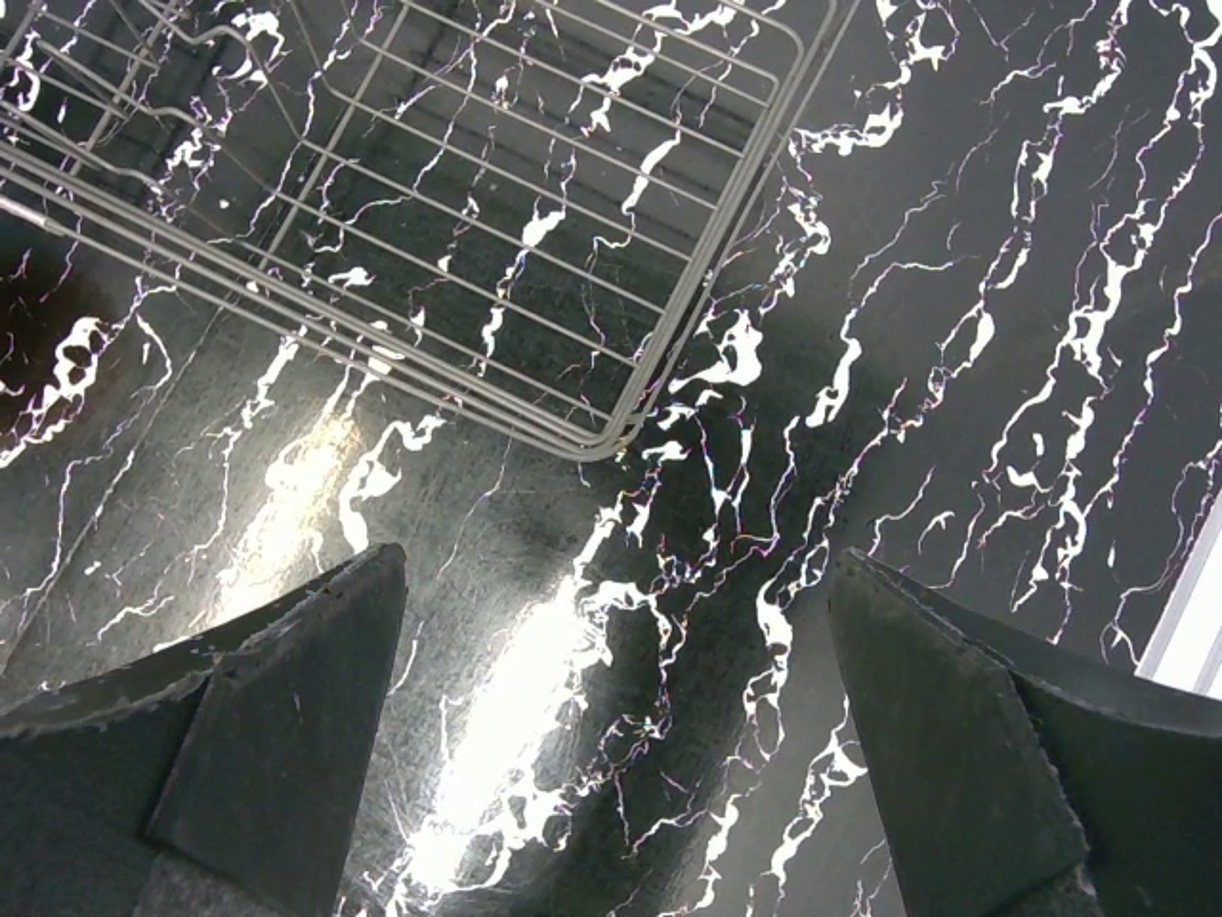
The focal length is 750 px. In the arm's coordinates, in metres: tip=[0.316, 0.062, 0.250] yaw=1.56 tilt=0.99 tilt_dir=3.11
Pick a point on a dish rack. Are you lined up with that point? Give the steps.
Dish rack: pixel (485, 199)
Where the gripper would land if it went straight down: (606, 558)
Offset right in the image ≈ -0.063 m
Offset up in the image ≈ 0.190 m
Image right, in the arm's axes = (cos(yaw), sin(yaw)) = (cos(1.56), sin(1.56)) = (0.011, 1.000)
Image up, in the arm's axes = (-sin(yaw), cos(yaw)) = (-1.000, 0.011)
Move = offset right × image right + offset up × image up = -0.063 × (0.011, 1.000) + 0.190 × (-1.000, 0.011) = (-0.191, -0.061) m
Goal = tip + move = (0.316, 0.062) + (-0.191, -0.061) = (0.125, 0.001) m
Length of the move = √((-0.191)² + (-0.061)²) = 0.201 m
Lined up (within 0.02 m)? 0.201 ≥ 0.02, so no
